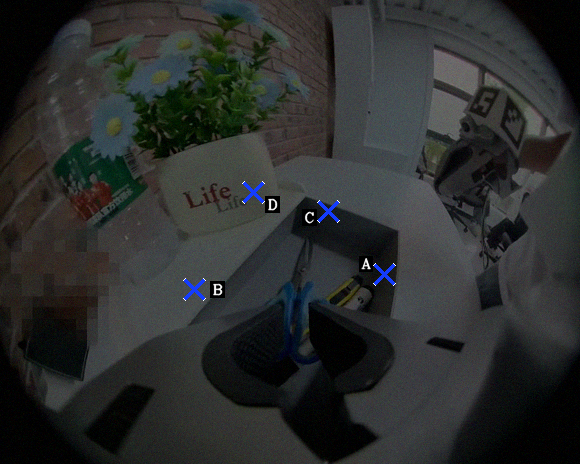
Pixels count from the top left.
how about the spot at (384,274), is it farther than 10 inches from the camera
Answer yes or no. no
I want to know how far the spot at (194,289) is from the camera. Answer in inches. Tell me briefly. Approximately 3.3 inches.
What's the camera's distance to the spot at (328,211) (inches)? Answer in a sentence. It's 6.8 inches away.
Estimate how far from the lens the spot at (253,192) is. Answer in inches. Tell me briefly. Estimated at 4.6 inches.
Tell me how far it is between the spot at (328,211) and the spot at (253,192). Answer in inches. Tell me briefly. Close to 3.9 inches.
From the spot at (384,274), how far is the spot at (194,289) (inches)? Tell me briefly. About 6.9 inches apart.
